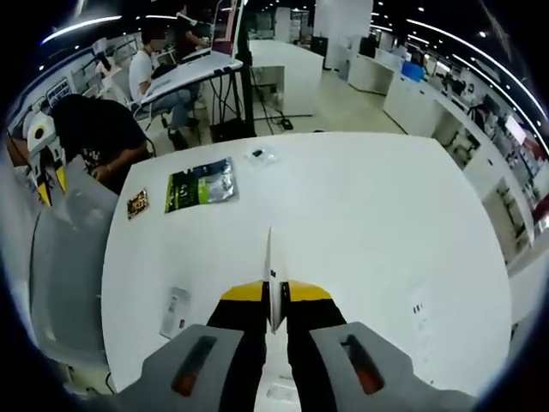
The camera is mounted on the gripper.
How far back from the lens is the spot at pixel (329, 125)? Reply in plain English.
The camera's distance to the spot at pixel (329, 125) comes out to 1873 millimetres.
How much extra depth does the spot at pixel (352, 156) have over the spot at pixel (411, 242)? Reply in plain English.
Compared with the spot at pixel (411, 242), the spot at pixel (352, 156) is farther from the lens by 133 millimetres.
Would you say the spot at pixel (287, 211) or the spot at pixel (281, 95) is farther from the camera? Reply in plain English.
Looking at the spot at pixel (287, 211) and the spot at pixel (281, 95), the one further back is the spot at pixel (281, 95).
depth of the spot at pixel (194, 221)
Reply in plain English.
In this image, the depth of the spot at pixel (194, 221) is roughly 311 millimetres.
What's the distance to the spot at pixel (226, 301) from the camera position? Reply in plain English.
The camera's distance to the spot at pixel (226, 301) comes out to 82 millimetres.
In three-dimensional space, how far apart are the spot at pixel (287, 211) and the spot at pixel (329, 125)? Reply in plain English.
The direct distance between the spot at pixel (287, 211) and the spot at pixel (329, 125) works out to 1876 millimetres.
